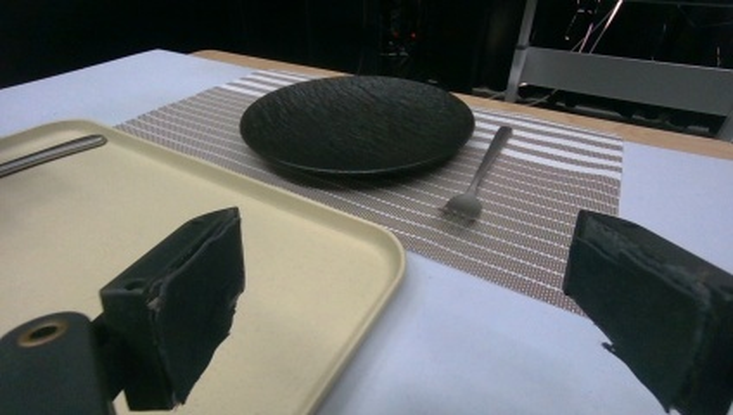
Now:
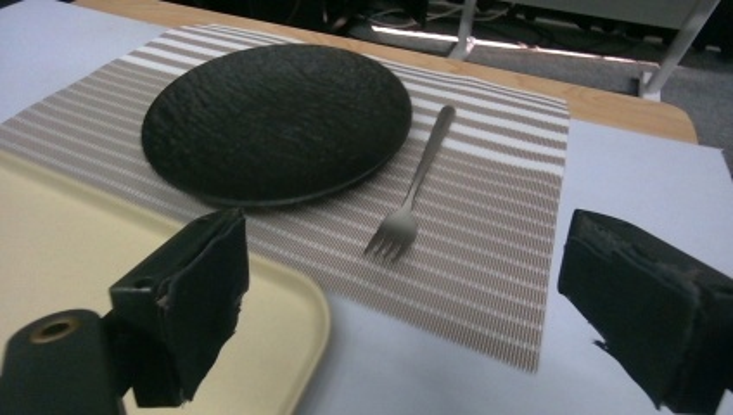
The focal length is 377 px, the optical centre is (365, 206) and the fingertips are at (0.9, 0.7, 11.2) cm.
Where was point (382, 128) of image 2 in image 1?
[447, 133]
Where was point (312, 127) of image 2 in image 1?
[383, 132]
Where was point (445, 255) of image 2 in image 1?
[509, 229]
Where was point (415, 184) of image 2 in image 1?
[477, 178]
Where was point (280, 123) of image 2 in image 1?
[355, 129]
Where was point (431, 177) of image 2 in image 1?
[492, 174]
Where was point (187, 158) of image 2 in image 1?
[276, 144]
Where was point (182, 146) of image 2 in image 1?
[272, 136]
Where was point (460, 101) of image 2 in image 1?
[516, 124]
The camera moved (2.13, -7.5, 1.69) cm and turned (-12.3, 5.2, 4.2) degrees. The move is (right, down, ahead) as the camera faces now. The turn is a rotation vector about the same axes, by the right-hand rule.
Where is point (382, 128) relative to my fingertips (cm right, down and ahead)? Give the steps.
In image 1: (447, 133)
Lens distortion: small
Without the rotation = (447, 133) rotated by (12.3, -5.2, -4.2) degrees = (407, 41)
Parallax in y = 41 − 128 = -87 px
Pixels from centre = 41 − 206 = -165 px
Depth = (focal length × move down − pixels from centre × move ahead) ÷ parallax = (377 × (-7.5) − (-165) × 1.69) ÷ (-87) = (-2827.5 − (-278.85)) ÷ (-87) = -2548.65 ÷ (-87) = 29.3 cm
Right of the camera = (x − centre x) × depth ÷ focal length = (382 − 365) × 29.3 ÷ 377 = 1.3 cm
Down from the camera = (y − centre y) × depth ÷ focal length = (128 − 206) × 29.3 ÷ 377 = -6.1 cm
Offset = (right, down, depth) − fingertips = (1.3, -6.1, 29.3) − (0.9, 0.7, 11.2) = (0.4, -6.8, 18.1) cm
If I closed now, would that point be between the fingertips? no
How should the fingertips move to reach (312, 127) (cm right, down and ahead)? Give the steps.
In image 1: (383, 132)
Lens distortion: small
Without the rotation = (383, 132) rotated by (12.3, -5.2, -4.2) degrees = (340, 43)
Parallax in y = 43 − 127 = -84 px
Pixels from centre = 43 − 206 = -163 px
Depth = (focal length × move down − pixels from centre × move ahead) ÷ parallax = (377 × (-7.5) − (-163) × 1.69) ÷ (-84) = (-2827.5 − (-275.47)) ÷ (-84) = -2552.03 ÷ (-84) = 30.4 cm
Right of the camera ≈ -4.4 cm
Down from the camera ≈ -6.5 cm
Offset = (right, down, depth) − fingertips = (-4.4, -6.5, 30.4) − (0.9, 0.7, 11.2) = (-5.3, -7.2, 19.2) cm
If I closed now, would that point be between the fingertips? no
